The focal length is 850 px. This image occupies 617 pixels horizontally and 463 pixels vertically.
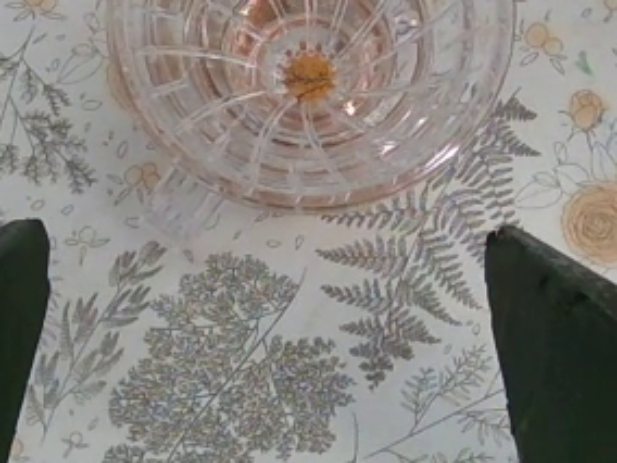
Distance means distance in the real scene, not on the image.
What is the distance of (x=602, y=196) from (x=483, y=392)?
112mm

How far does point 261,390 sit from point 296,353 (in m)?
0.024

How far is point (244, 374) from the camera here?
0.418m

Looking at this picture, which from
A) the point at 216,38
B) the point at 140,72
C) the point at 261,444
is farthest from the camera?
the point at 261,444

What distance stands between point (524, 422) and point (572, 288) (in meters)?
0.029

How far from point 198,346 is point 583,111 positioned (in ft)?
0.730

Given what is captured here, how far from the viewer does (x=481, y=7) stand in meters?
0.226

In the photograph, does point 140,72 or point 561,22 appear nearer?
point 140,72

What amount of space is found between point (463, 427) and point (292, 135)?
218 mm

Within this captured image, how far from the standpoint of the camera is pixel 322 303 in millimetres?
419

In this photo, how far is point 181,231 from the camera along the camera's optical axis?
41.9cm

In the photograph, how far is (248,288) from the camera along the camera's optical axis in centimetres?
41.9

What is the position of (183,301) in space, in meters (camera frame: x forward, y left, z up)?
(0.418, 0.061, -0.033)

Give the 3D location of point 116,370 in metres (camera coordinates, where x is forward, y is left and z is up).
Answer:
(0.417, 0.093, -0.067)

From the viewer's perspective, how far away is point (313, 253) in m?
0.420

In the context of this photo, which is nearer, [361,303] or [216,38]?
[216,38]

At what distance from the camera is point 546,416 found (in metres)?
0.121

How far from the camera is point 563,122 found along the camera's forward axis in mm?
424

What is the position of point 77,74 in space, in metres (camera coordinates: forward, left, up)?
(0.420, 0.118, 0.079)

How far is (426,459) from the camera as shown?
41.8 centimetres

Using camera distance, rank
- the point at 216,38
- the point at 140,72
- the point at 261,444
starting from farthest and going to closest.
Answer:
1. the point at 261,444
2. the point at 216,38
3. the point at 140,72

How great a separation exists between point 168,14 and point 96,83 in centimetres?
20.1

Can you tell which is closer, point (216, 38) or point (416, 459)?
point (216, 38)
